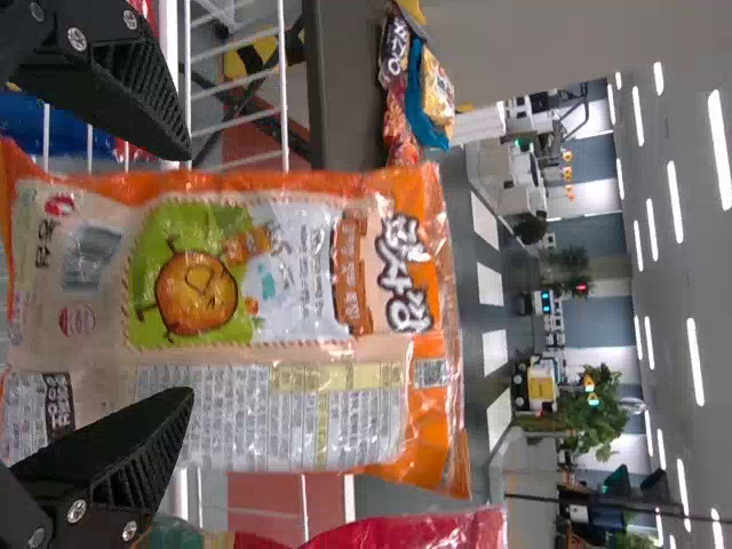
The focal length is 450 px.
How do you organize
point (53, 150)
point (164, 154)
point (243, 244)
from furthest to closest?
point (53, 150) > point (243, 244) > point (164, 154)

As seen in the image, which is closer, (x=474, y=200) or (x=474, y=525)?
(x=474, y=525)

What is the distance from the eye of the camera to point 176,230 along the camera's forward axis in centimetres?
19.5

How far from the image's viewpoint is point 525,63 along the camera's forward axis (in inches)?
67.20

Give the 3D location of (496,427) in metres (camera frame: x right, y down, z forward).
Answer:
(1.608, 1.991, 5.742)

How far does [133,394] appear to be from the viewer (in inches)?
7.30

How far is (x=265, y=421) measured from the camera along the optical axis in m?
0.20

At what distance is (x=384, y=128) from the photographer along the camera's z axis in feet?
3.67

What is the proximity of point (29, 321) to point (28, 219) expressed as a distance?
0.144ft

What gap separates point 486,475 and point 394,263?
5.51 metres

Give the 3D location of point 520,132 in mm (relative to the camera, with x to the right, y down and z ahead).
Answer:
(2503, -2342, 7506)

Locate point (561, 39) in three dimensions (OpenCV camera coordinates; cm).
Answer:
(66.7, -82.0, 157.1)

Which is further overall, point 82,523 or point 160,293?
point 160,293

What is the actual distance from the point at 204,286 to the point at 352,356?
71mm

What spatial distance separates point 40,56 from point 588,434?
757.0 centimetres

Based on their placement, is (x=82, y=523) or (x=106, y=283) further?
(x=106, y=283)

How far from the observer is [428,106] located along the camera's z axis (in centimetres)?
124.4

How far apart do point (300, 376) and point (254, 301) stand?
0.04 m

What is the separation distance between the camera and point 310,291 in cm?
20.0

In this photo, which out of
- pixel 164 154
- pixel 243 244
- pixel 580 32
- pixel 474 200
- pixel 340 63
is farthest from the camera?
pixel 474 200

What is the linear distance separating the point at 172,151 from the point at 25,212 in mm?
90

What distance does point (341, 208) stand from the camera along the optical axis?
0.711ft

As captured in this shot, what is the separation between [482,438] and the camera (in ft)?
16.59
